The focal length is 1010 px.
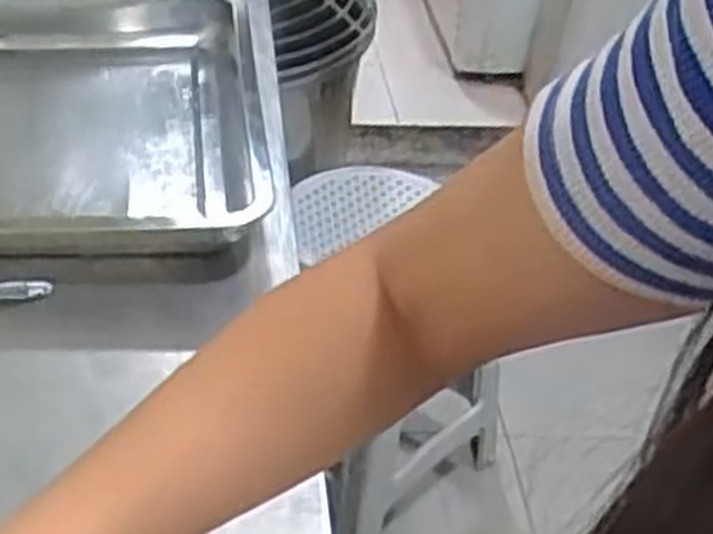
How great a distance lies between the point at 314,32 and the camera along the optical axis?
1332 millimetres

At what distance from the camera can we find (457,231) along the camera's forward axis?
0.368 m

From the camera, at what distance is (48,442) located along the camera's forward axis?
1.914 ft

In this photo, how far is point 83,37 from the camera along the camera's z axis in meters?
0.951

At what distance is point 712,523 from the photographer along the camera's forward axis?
219mm

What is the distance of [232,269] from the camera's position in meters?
0.727

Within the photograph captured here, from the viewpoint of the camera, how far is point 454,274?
0.372m

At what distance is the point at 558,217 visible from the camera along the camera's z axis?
31.1 centimetres
